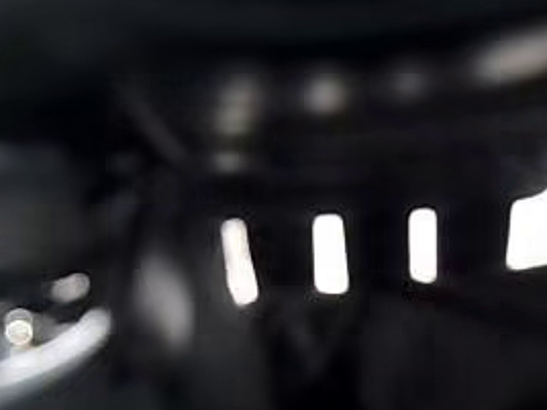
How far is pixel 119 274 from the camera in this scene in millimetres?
66

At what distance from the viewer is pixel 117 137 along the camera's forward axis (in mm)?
68

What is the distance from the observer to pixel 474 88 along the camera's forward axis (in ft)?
0.212

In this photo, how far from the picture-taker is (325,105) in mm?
66

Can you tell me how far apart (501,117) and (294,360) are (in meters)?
0.044

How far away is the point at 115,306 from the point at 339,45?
0.034 m

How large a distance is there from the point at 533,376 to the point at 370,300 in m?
0.028

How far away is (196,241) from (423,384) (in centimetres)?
4.0

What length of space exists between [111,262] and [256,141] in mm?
20

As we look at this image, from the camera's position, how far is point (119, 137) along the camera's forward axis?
68 millimetres

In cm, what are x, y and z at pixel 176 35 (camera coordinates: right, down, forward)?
(-0.8, -1.4, 6.0)

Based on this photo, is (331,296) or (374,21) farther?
(331,296)

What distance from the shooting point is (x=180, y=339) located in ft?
0.219

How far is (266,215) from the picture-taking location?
0.081m

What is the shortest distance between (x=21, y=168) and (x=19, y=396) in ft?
0.075

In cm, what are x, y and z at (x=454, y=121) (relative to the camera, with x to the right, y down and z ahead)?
(2.0, -0.9, 6.7)

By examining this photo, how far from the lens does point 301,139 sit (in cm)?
6.9

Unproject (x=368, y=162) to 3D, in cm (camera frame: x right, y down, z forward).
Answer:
(1.1, -0.5, 7.2)

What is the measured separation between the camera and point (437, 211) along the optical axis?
0.285 ft

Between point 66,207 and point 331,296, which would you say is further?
point 331,296

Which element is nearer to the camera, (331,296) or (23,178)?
(23,178)
